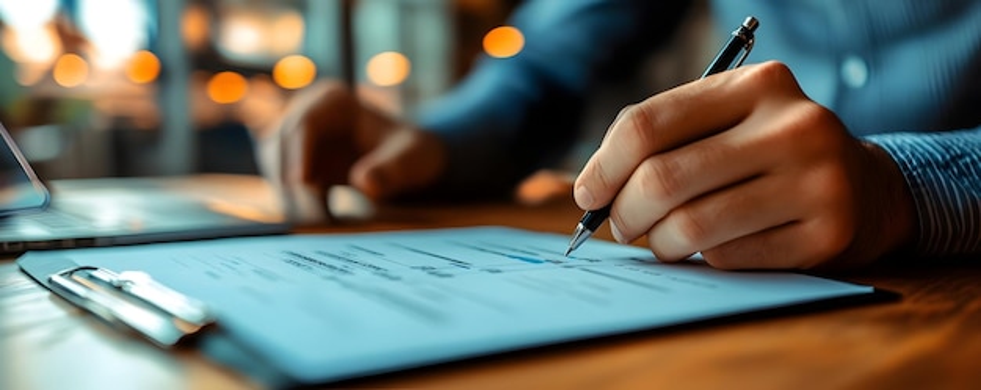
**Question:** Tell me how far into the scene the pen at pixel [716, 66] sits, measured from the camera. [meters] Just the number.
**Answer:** 0.581

